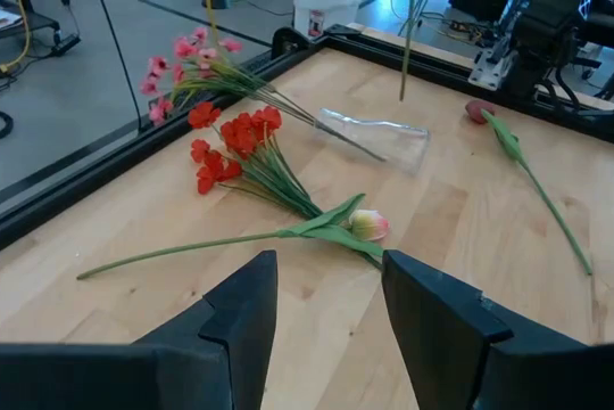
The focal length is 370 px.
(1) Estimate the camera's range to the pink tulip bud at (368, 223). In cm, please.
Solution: around 36.3 centimetres
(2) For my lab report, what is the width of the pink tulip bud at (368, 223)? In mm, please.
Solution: around 39 millimetres
